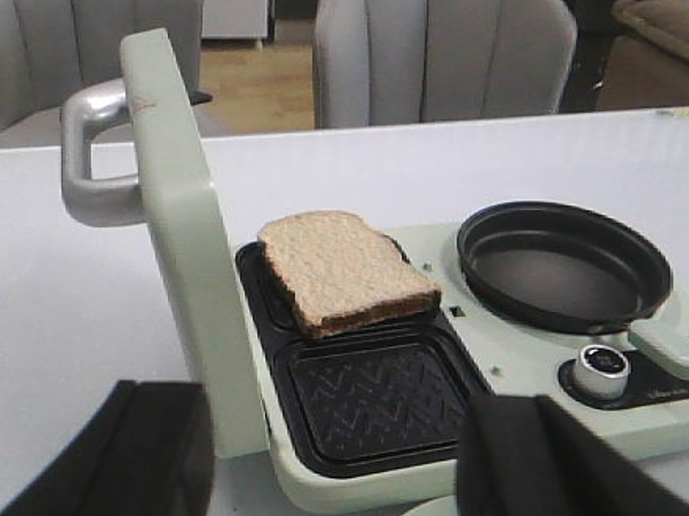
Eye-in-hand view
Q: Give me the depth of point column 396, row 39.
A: 140.3 centimetres
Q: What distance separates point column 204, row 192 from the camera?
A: 32.4 centimetres
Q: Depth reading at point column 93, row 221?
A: 35.8 centimetres
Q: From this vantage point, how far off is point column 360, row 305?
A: 53.2 centimetres
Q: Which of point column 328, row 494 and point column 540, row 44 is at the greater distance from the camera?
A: point column 540, row 44
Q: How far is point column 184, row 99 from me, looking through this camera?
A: 39.8 centimetres
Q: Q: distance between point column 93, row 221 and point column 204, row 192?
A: 6.9 centimetres
